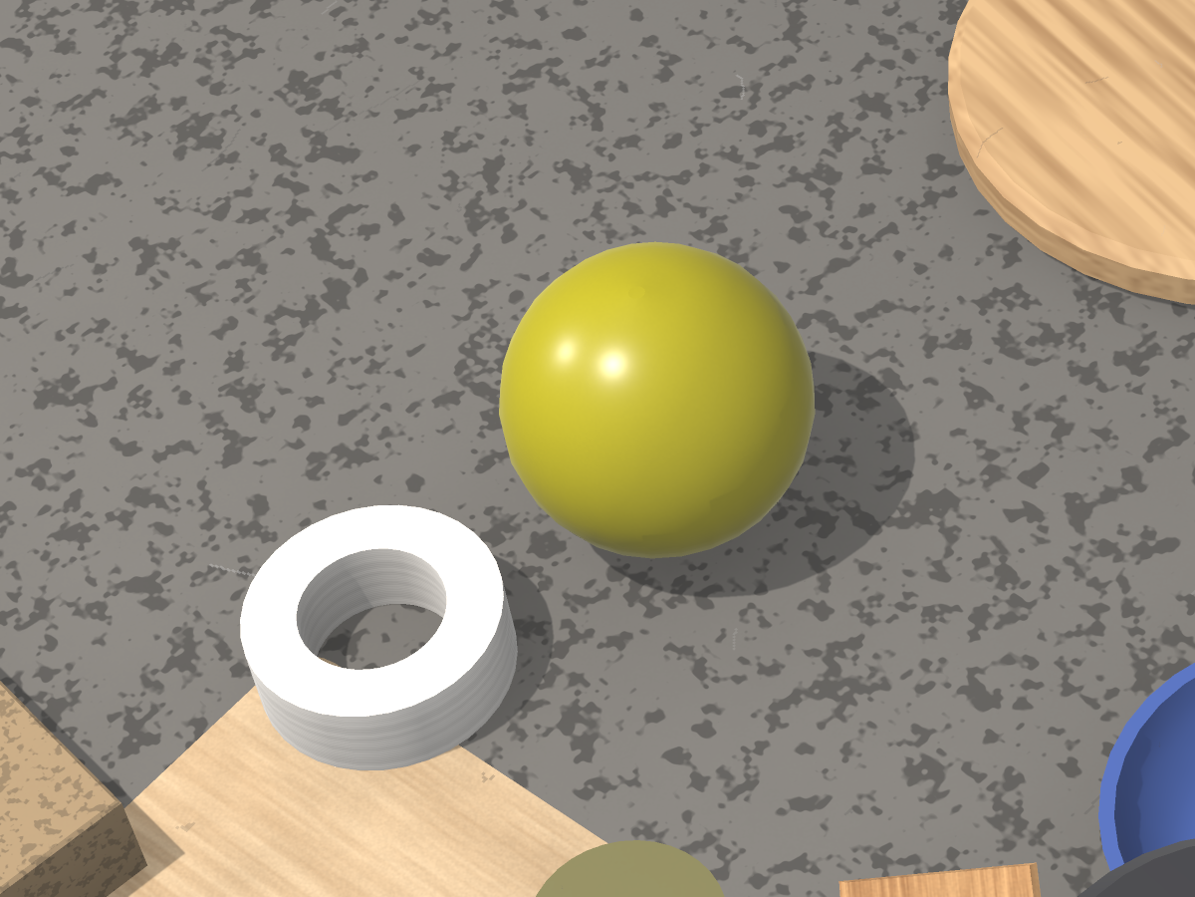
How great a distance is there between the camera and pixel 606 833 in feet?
2.31

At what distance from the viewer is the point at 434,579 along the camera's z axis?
2.412ft

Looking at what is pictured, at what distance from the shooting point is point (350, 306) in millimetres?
811

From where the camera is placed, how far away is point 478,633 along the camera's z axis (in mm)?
718

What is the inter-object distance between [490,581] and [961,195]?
6.29 inches

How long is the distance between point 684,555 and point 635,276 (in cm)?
6.1

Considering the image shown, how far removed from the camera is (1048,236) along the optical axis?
78.3 cm

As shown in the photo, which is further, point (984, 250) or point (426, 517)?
point (984, 250)

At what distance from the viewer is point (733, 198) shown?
81.7 cm

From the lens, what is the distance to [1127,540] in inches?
28.93

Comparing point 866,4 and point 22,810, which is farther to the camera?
point 866,4

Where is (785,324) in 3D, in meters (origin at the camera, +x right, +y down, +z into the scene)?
(0.039, -0.026, 0.721)

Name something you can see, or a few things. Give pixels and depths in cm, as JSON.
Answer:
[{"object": "ball", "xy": [656, 400], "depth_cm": 70.0}]

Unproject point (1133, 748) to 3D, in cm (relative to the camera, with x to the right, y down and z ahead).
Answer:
(10.4, 5.8, 67.6)

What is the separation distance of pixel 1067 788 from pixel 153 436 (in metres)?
0.23

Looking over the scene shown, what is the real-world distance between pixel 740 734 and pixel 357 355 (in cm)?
14.4

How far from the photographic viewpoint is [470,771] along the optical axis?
719 mm
